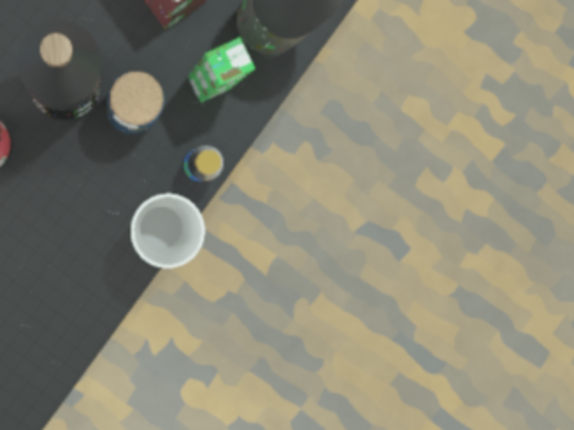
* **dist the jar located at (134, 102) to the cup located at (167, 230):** 0.203 metres.
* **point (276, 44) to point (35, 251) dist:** 0.407 metres.
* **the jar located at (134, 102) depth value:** 1.032 metres.
